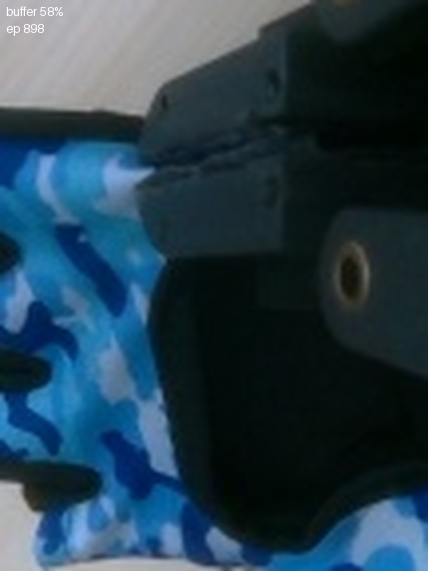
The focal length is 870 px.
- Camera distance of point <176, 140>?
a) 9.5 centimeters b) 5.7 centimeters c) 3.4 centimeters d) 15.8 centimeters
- a)
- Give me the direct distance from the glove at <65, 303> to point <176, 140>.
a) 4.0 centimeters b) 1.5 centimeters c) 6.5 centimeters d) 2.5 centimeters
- c)
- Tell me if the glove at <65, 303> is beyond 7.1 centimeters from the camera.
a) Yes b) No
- a)
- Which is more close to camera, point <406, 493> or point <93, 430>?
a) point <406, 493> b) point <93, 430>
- a)
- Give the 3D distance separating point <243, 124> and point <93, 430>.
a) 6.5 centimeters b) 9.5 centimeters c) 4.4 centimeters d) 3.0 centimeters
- b)
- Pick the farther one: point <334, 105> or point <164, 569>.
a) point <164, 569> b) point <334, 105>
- a)
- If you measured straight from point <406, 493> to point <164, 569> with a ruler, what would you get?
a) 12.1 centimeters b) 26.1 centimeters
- a)
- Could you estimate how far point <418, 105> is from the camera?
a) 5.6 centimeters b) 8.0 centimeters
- b)
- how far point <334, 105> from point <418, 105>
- 0.8 centimeters
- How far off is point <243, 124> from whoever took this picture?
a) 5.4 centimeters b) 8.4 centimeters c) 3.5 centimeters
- b)
